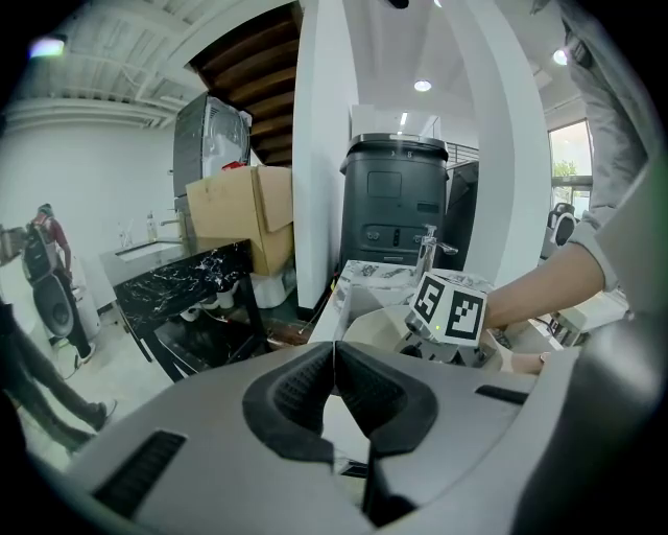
How much farther away does the tall black bin near (396, 214) sit than the cardboard box near (235, 210)? Roughly is fine.
=> approx. 151 millimetres
Length of the straight line joining the surface at (332, 316) and the cardboard box near (235, 210)? Roughly is fine.
=> approx. 612 millimetres
Depth-wise, the surface at (335, 182) or the surface at (332, 316): which comes first?
=> the surface at (332, 316)
What is the distance between the camera and the surface at (262, 216)? Roughly is fine.
=> approx. 594 millimetres
How long would a straight line from the surface at (373, 242) to the tall black bin near (396, 214) be? Roughly is fine.
=> approx. 184 millimetres
what depth is the surface at (221, 227) at
Roughly is fine.
=> approx. 644 millimetres
What's the camera depth reading for the surface at (304, 252)? Roughly is fine.
=> approx. 829 millimetres
Tell me how far into the scene the surface at (433, 155) sits, measured from the camera. Roughly is fine.
=> approx. 616 millimetres
